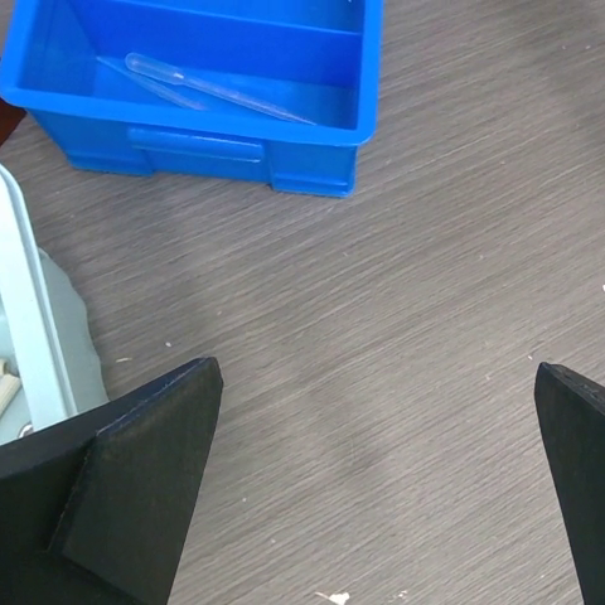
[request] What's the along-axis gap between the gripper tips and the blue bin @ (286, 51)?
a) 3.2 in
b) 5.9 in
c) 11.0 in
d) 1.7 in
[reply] c
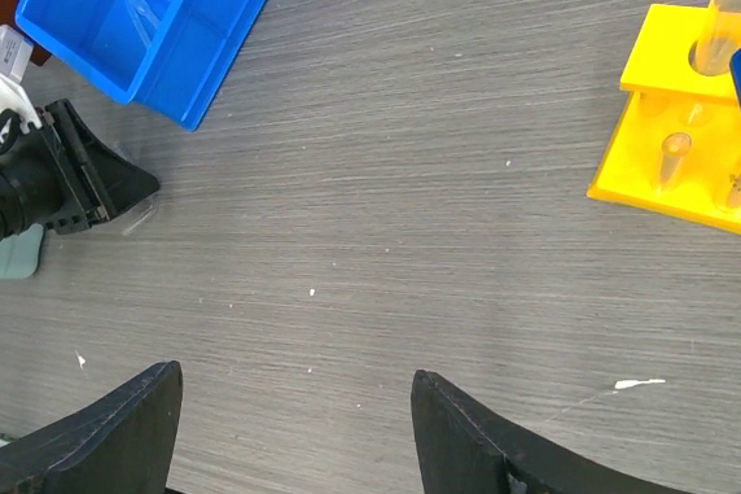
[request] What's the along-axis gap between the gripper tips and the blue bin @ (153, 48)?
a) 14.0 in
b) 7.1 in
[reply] a
